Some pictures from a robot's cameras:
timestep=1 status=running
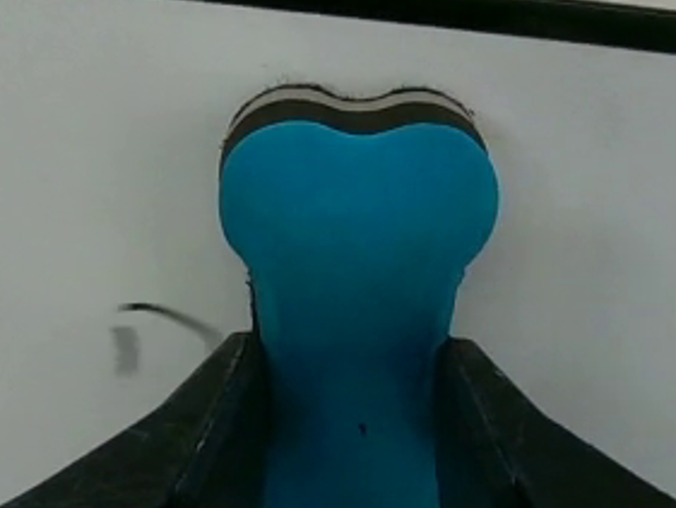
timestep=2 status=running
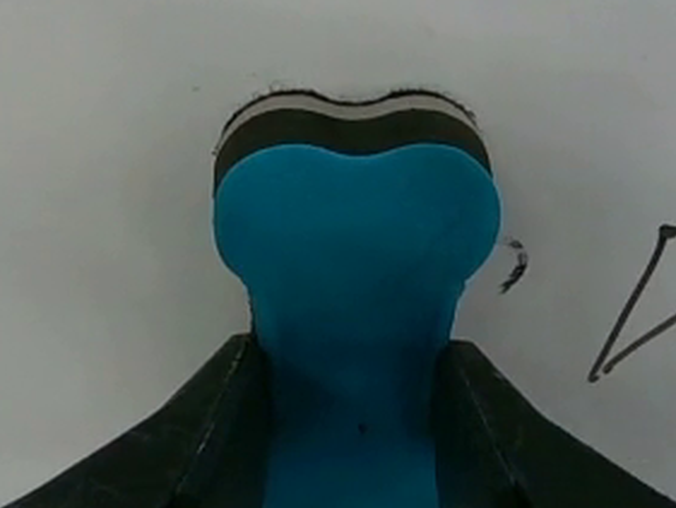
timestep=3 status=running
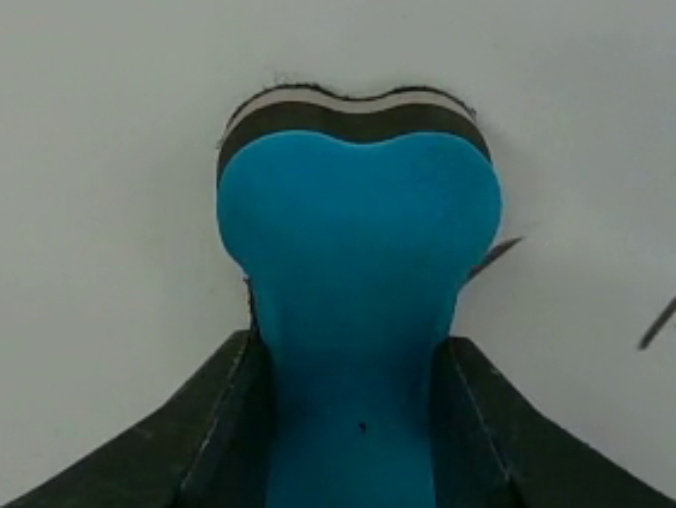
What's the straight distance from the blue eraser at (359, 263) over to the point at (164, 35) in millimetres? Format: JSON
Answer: {"value_mm": 45}
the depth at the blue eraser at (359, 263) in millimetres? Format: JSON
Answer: {"value_mm": 132}
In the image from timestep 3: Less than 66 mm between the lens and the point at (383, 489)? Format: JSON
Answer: {"value": false}
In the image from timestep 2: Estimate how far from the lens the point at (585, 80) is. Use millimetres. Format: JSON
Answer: {"value_mm": 139}
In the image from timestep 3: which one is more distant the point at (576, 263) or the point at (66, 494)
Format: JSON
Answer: {"value": "point at (576, 263)"}
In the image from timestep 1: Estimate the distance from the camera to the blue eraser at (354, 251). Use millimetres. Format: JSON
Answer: {"value_mm": 133}
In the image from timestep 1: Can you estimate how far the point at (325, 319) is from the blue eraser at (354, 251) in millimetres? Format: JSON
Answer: {"value_mm": 11}
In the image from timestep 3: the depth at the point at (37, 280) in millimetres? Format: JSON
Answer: {"value_mm": 162}
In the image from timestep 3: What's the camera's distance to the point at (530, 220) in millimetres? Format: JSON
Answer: {"value_mm": 152}
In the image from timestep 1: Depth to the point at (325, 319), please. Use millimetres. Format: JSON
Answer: {"value_mm": 137}
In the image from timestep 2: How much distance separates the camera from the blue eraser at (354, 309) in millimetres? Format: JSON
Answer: {"value_mm": 135}
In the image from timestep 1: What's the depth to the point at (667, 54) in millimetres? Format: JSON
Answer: {"value_mm": 139}
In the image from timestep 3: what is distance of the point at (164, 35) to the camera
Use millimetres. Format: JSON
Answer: {"value_mm": 141}
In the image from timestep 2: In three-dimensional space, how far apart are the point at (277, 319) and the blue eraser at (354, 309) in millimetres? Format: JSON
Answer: {"value_mm": 11}
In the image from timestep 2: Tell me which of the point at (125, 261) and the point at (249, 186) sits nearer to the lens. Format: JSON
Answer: {"value": "point at (249, 186)"}
